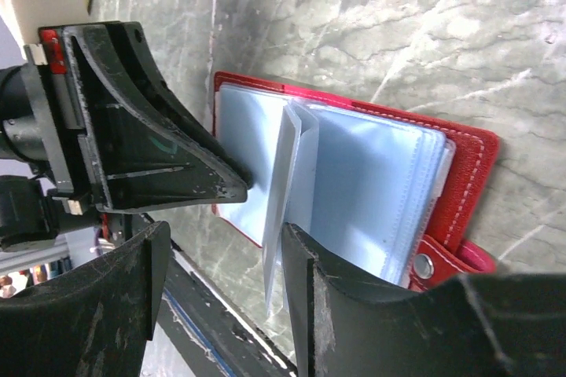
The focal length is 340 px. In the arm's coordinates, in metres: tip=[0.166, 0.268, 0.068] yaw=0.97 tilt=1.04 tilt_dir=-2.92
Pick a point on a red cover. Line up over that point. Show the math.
Red cover: pixel (461, 257)
Where the gripper would land: (315, 204)
Gap right in the picture ~ 0.073 m
Gap up in the picture ~ -0.004 m
Picture right, in the arm's axes = (cos(yaw), sin(yaw)) = (cos(0.97), sin(0.97)) = (0.565, 0.825)
Picture up, in the arm's axes = (-sin(yaw), cos(yaw)) = (-0.825, 0.565)
Move = gap right * picture right + gap up * picture up = 0.073 * (0.565, 0.825) + (-0.004) * (-0.825, 0.565) = (0.045, 0.058) m
Target = tip + move = (0.166, 0.268) + (0.045, 0.058) = (0.211, 0.326) m
Distance to move = sqrt(0.045**2 + 0.058**2) = 0.073 m
Lined up to begin with (within 0.02 m)? 0.073 >= 0.02, so no
